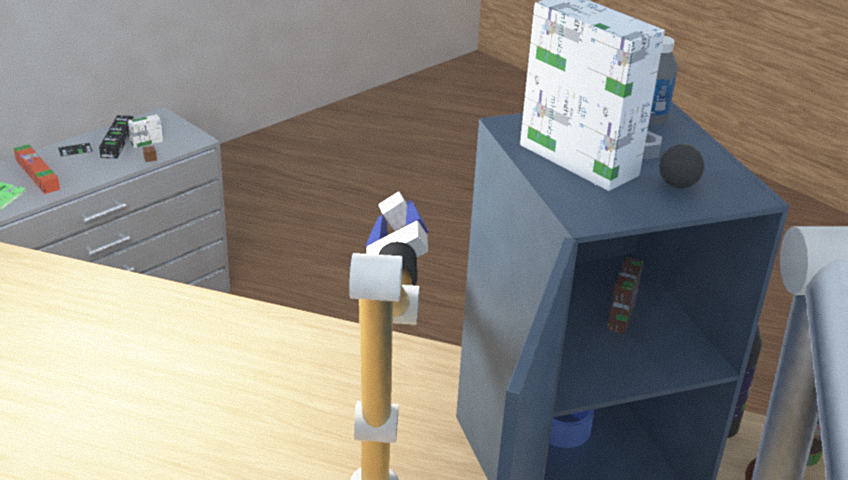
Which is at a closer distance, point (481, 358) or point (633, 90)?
point (633, 90)

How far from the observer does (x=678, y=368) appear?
151.8 centimetres

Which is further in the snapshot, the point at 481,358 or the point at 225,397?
the point at 225,397

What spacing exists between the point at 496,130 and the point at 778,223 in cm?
39.3

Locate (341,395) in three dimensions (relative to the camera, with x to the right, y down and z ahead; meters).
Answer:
(-0.142, 0.268, 1.865)

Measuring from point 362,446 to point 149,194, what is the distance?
1551 millimetres

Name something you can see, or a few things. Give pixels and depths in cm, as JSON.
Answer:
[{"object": "block", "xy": [395, 211], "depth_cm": 182.3}, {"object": "ball", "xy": [681, 165], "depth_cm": 134.7}]

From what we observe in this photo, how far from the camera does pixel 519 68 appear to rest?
4825 mm

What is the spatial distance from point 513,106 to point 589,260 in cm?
283.6

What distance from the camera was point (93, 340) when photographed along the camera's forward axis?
1.96 m

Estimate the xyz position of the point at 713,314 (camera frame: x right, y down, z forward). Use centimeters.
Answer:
(41.5, 10.7, 155.2)

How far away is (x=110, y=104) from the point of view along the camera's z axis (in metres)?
3.71

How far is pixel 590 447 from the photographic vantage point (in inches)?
69.81

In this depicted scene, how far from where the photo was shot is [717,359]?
153.8 cm

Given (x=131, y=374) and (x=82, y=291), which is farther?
(x=82, y=291)

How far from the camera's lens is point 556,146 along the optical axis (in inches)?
55.57

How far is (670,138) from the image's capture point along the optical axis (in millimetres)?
1497

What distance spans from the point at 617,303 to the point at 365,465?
445 mm
